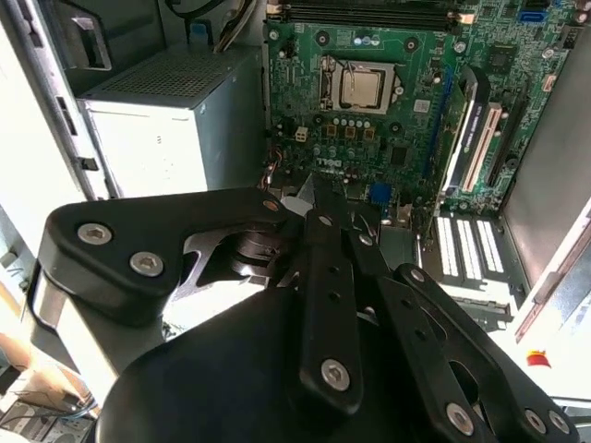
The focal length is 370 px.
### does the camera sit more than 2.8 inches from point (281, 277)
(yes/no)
Yes

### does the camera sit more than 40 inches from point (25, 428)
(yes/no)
Yes

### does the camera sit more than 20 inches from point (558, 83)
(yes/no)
No

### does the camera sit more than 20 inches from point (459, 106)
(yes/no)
No

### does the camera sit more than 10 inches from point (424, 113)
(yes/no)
Yes

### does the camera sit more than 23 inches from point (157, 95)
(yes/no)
No

